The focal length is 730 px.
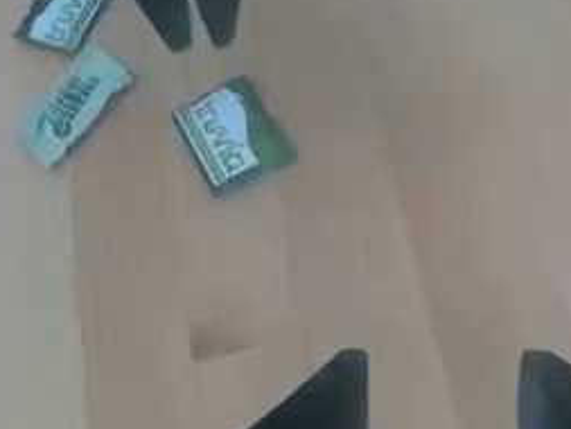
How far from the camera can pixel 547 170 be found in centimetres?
28.0

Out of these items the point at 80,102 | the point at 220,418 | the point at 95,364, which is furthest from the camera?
the point at 80,102

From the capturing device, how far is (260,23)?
0.354 meters

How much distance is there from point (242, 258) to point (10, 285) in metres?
0.104

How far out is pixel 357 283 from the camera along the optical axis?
28.2 cm

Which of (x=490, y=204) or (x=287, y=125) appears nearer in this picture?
(x=490, y=204)

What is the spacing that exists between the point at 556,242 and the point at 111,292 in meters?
0.180

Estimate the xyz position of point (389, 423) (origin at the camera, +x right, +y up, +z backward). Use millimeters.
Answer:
(37, -74, -254)

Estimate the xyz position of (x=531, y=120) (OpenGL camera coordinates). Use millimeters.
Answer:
(100, 38, -292)

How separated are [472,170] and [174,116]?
0.447 feet

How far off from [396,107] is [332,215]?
56 mm

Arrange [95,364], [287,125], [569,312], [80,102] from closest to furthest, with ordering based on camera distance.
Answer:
[569,312] → [95,364] → [287,125] → [80,102]

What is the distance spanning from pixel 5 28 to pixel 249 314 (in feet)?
0.704

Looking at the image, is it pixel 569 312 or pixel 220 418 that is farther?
pixel 220 418

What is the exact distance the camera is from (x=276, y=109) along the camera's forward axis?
1.084 feet

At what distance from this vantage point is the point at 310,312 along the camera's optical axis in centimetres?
28.2

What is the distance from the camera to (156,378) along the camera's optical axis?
0.289 meters

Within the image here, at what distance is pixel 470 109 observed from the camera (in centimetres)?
30.3

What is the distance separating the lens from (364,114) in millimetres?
316

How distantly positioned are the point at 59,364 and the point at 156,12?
145 mm

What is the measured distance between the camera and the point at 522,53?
0.308 meters

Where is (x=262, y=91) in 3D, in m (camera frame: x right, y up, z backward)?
(-0.009, 0.054, -0.337)

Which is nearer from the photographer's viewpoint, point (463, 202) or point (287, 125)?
point (463, 202)
